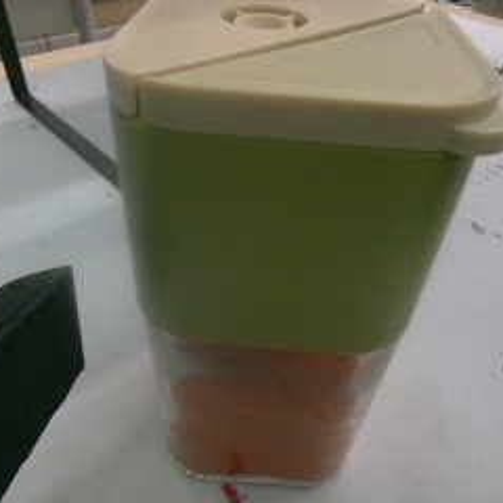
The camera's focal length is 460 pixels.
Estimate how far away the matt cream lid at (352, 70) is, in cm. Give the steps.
Physical size ≈ 5.7 cm
Opposite edges: (105, 52), (502, 82)
Apparent size = sqrt((502 - 105)^2 + (82 - 52)^2) = 398 px
Distance from the camera = focal length * physical size / apparent size = 460 * 5.7 / 398 = 6.6 cm
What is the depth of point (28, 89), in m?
0.33
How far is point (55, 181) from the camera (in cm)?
26.0
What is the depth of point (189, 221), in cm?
7.3
